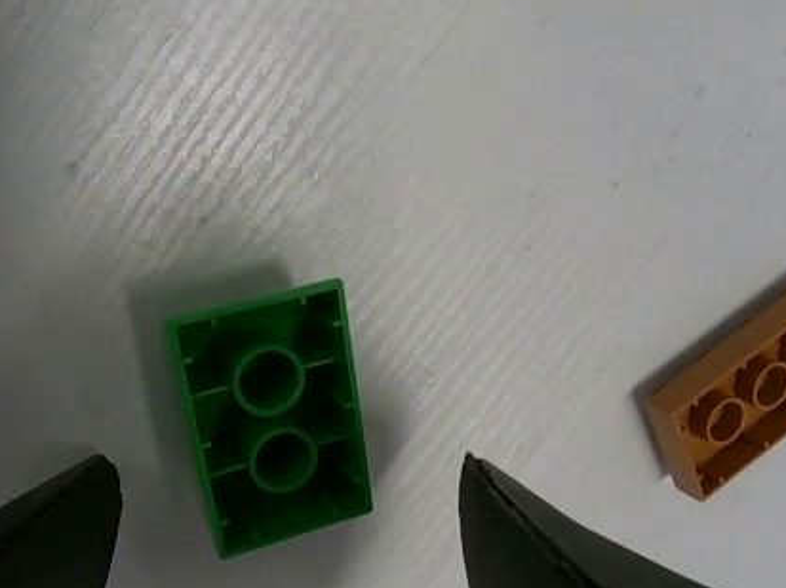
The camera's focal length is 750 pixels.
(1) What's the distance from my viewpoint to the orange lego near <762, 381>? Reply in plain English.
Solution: Maybe 8 in.
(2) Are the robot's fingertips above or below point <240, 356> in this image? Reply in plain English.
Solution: The robot's fingertips appear below point <240, 356> in the image.
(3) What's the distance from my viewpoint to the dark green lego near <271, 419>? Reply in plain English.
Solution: Estimated at 5 in.
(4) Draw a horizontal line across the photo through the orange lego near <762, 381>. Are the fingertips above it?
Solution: No.
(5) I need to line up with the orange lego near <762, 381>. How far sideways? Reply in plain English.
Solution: It comes to 5 in to the right.
